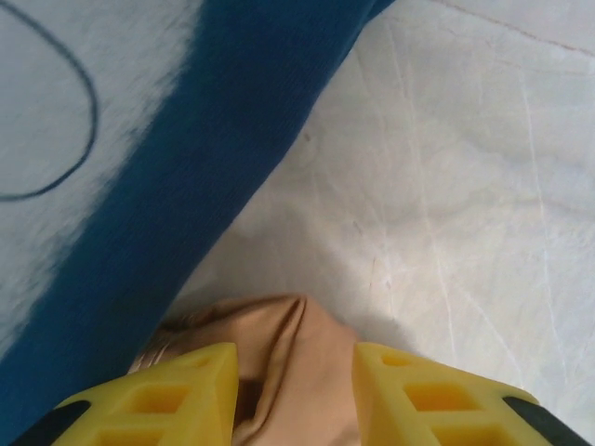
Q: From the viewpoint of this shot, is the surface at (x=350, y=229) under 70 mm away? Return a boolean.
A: False
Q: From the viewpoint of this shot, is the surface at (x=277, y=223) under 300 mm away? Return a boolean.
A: True
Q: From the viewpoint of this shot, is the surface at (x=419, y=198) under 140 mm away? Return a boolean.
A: True
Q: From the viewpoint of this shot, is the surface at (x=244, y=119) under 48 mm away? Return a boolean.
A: False
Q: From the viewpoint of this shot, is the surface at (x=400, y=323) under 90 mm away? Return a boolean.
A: False
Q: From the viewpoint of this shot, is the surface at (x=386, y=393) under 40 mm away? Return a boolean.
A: False
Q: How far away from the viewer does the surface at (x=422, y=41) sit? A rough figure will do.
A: It's about 98 mm away.
